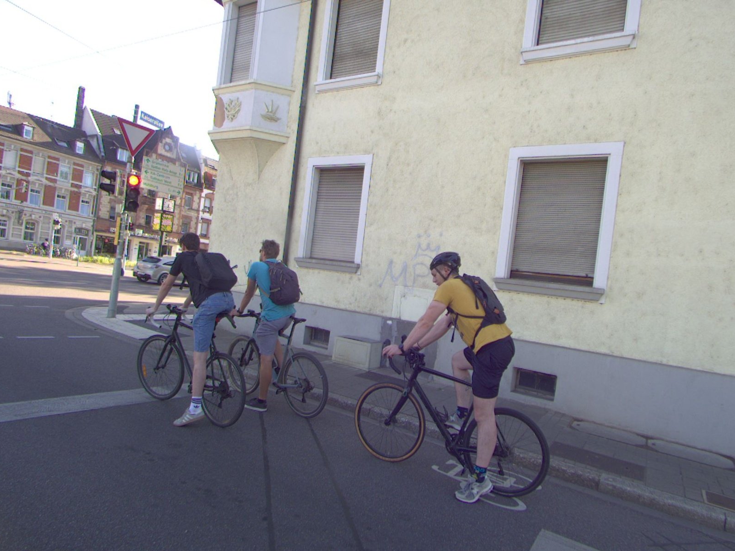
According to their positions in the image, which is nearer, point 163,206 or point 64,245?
point 163,206

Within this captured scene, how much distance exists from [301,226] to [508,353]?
20.5 feet

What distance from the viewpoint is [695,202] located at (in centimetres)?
546

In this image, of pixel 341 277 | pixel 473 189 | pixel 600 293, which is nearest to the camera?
pixel 600 293

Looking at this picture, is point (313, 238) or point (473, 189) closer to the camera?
point (473, 189)

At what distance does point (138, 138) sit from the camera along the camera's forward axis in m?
10.5

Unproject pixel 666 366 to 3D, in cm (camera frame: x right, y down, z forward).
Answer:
(373, 109, 548)

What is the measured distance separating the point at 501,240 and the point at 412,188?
179 centimetres

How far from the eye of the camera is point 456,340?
3.66 m

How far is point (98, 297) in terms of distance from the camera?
574 inches

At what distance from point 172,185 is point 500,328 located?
9.89 metres

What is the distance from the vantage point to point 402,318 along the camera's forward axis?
763 centimetres

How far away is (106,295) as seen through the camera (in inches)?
608

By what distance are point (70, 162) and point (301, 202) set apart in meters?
56.2

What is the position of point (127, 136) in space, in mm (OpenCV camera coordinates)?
(-5259, -2950, 10304)

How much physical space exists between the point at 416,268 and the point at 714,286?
4.05 metres

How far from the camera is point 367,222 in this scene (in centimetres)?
815

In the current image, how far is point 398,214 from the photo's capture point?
7791 mm

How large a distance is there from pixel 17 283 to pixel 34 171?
44.6 metres

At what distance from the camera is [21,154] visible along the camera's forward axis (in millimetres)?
49763

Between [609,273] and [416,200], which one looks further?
[416,200]

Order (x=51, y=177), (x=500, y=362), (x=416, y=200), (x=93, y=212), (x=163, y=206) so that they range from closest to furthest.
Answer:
(x=500, y=362), (x=416, y=200), (x=163, y=206), (x=51, y=177), (x=93, y=212)

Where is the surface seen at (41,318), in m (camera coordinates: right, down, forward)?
(-6.56, 0.84, 9.42)
